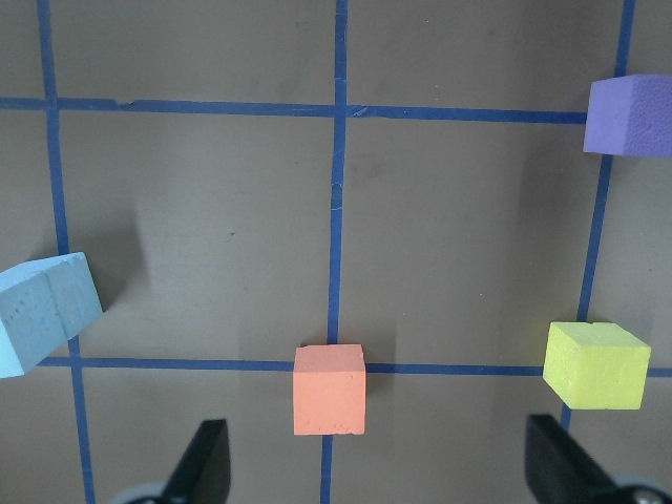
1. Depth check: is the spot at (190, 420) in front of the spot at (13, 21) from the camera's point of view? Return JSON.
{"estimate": false}
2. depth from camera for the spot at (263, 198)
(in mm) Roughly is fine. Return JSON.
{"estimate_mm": 434}
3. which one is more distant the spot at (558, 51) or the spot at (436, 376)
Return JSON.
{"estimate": "spot at (436, 376)"}
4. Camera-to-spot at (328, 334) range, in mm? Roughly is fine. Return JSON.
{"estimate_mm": 465}
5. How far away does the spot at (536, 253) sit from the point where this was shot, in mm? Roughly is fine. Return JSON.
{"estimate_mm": 449}
